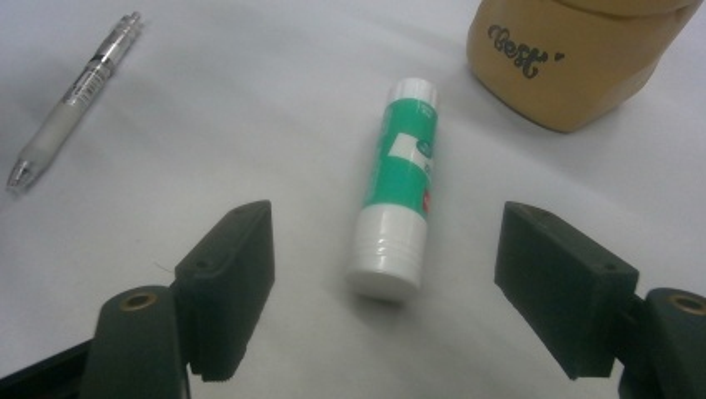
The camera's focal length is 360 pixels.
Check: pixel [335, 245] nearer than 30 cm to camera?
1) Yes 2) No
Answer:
1)
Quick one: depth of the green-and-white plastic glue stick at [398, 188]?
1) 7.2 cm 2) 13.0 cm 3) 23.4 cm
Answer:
2)
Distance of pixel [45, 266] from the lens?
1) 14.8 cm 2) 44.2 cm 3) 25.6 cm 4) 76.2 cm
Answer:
1)
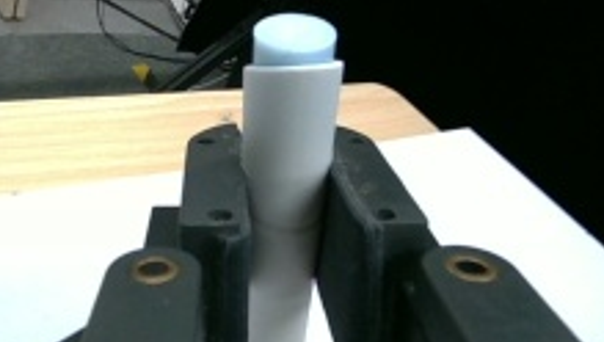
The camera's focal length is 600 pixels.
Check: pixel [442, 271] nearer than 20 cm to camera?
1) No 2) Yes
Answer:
2)
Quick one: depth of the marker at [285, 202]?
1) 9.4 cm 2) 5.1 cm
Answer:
1)
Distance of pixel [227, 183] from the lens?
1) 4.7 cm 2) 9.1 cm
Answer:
2)
